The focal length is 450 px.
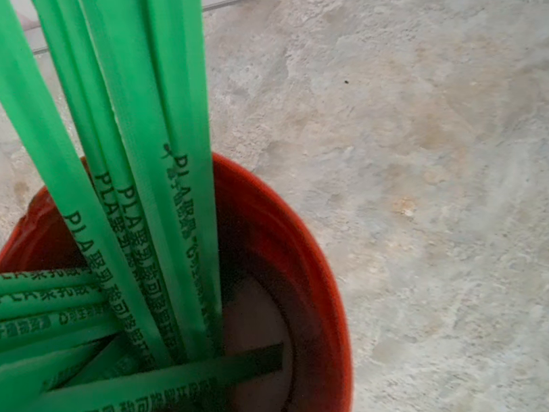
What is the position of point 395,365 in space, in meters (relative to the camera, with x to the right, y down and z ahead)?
(0.058, 0.078, 0.267)

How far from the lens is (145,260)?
131mm

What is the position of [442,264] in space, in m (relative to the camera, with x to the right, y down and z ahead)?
(0.083, 0.030, 0.283)

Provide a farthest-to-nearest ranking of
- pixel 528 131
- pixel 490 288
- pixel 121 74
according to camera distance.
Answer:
pixel 528 131 > pixel 490 288 > pixel 121 74

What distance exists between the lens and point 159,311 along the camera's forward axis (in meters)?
0.14

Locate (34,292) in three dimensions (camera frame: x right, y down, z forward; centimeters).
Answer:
(-6.5, 2.2, 11.2)

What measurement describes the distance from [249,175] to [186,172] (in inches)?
0.69

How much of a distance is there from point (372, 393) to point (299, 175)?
0.12m

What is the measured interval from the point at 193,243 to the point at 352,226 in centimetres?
16.2

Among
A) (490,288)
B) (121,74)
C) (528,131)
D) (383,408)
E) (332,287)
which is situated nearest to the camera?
(121,74)

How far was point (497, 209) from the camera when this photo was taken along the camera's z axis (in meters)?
0.29

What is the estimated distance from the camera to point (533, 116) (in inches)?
12.19

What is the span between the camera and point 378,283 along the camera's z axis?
0.28 m

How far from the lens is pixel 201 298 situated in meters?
0.15

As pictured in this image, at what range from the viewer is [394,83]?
31.3cm

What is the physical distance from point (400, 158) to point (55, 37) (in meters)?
0.23

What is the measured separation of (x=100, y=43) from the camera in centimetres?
9.5

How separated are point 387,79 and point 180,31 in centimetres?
22.9

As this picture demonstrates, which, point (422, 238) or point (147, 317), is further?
point (422, 238)

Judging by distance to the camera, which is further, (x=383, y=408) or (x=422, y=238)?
(x=422, y=238)

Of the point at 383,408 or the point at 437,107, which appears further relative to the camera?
the point at 437,107

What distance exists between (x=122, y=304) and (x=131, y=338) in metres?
0.01

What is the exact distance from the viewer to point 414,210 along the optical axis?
0.29 m
